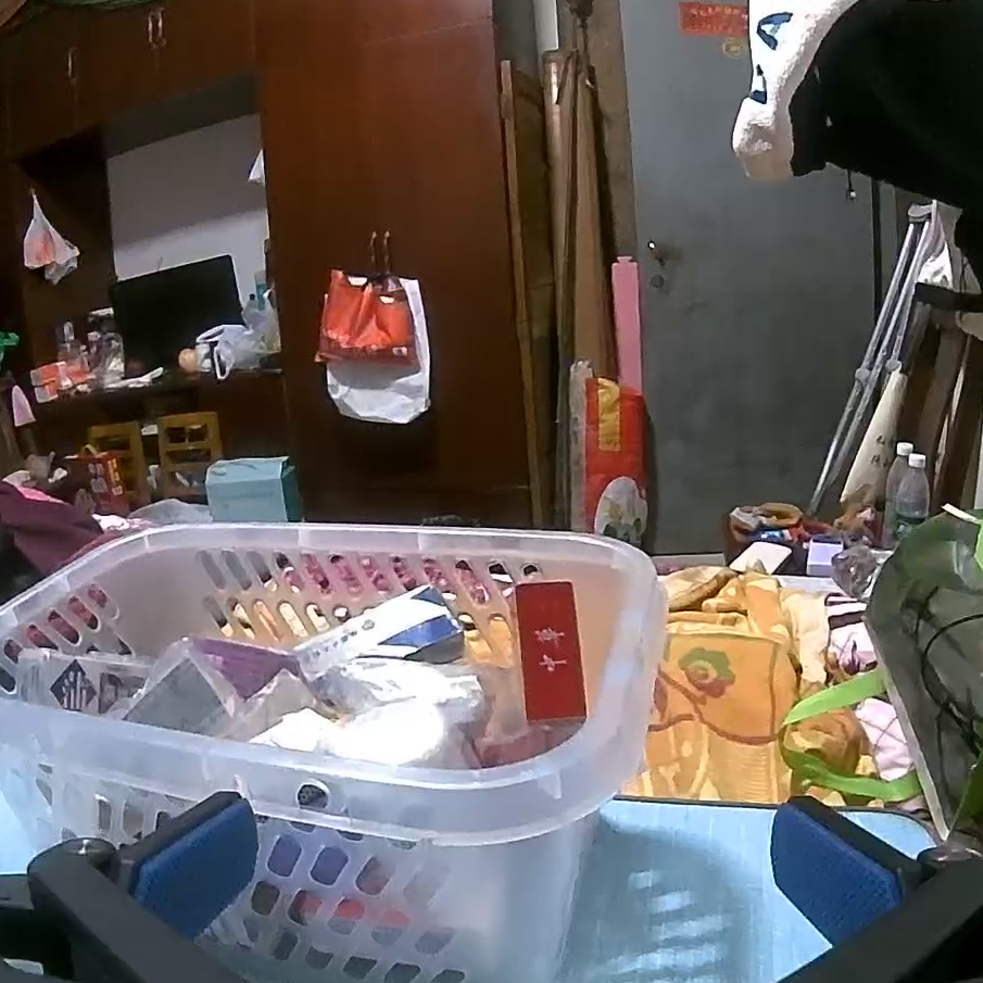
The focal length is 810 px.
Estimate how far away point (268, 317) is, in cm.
256.4
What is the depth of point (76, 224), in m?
2.71
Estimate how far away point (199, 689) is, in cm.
29.4
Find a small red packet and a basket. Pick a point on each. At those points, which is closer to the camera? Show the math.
Small red packet: pixel (546, 616), depth ≈ 32.1 cm
Basket: pixel (426, 891), depth ≈ 24.2 cm
Comparison: 24.2 < 32.1
Answer: basket
